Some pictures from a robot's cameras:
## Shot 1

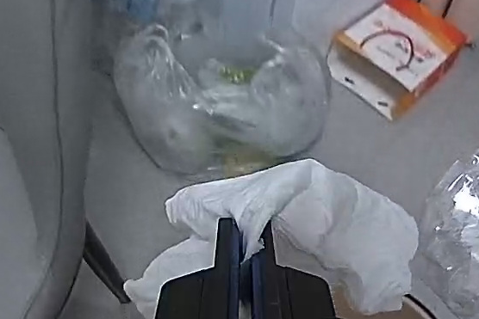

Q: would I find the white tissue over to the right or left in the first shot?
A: right
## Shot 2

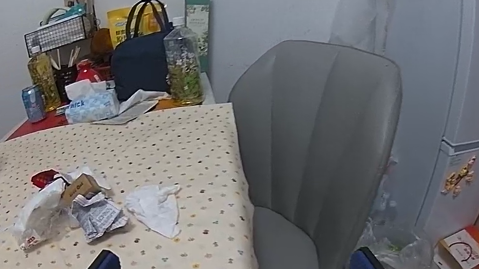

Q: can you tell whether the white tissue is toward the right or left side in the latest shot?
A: left
